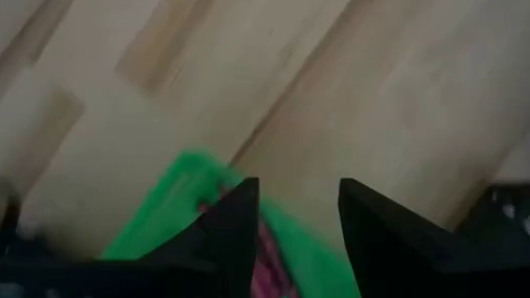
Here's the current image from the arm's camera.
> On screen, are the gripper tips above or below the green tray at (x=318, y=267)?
above
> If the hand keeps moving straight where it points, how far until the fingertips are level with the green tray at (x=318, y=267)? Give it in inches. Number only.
3.1
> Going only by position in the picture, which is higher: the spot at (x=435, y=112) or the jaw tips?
the spot at (x=435, y=112)
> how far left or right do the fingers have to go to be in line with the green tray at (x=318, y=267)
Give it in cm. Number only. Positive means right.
2.0
